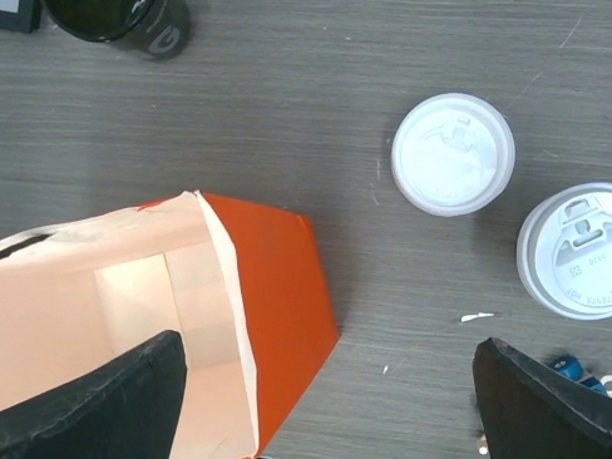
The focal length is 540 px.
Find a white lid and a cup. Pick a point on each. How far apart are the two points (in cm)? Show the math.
White lid: pixel (453, 142), depth ≈ 41.5 cm
Cup: pixel (95, 6), depth ≈ 40.4 cm
Difference in the image plane ≈ 28.8 cm
Depth difference = 41.5 - 40.4 = 1.1 cm
Total distance = √(difference in the image plane² + depth difference²) = √(28.8² + 1.1²) = 28.8 cm
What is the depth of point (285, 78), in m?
0.463
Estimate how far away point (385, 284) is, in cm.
46.8
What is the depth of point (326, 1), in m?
0.454
